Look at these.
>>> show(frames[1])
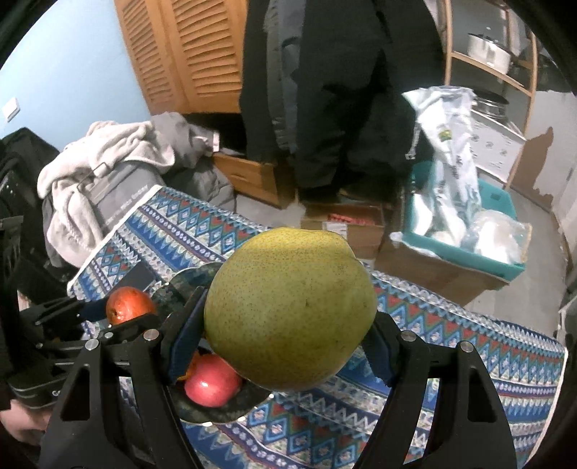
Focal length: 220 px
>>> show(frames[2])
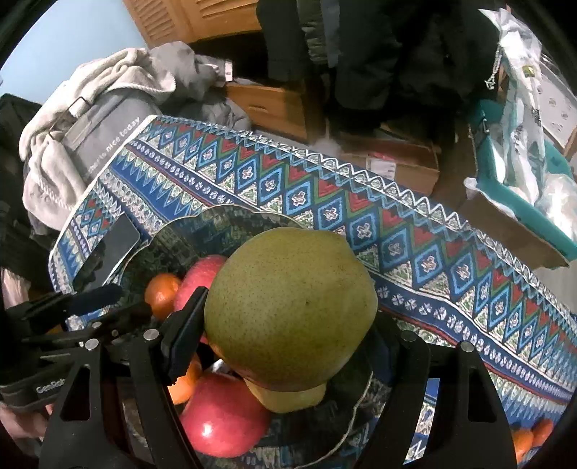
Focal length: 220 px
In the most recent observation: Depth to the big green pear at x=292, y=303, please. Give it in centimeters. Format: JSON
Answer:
{"estimate_cm": 7.5}
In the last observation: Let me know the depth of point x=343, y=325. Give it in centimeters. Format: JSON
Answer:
{"estimate_cm": 7.5}
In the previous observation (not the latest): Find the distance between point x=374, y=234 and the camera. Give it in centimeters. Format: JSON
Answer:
{"estimate_cm": 65.4}
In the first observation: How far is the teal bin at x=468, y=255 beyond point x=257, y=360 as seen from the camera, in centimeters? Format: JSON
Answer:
{"estimate_cm": 25.8}
